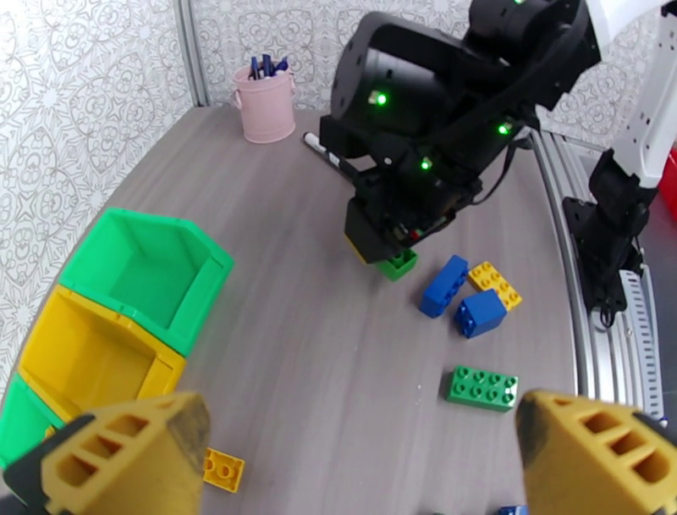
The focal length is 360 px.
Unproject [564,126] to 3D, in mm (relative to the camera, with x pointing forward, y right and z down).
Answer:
(594, 432, -245)

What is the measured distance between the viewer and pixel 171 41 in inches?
22.08

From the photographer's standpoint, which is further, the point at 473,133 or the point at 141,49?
the point at 141,49

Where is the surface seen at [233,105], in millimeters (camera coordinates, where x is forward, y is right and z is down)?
(727, -276, -322)

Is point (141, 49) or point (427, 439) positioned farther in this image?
point (141, 49)

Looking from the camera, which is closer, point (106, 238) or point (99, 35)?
point (106, 238)

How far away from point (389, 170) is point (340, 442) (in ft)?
0.77

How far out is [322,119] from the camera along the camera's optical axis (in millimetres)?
316

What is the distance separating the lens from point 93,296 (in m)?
0.27

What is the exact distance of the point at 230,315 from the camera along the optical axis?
354 mm

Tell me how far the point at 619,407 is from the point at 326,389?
0.899 feet

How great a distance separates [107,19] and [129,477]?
65.5cm

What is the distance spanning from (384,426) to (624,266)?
0.40 metres

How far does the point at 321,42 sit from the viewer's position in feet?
1.95

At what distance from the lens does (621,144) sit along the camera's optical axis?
0.29m

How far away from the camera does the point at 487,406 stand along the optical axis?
0.28 m

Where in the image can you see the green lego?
(398, 265)

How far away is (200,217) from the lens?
0.45 meters
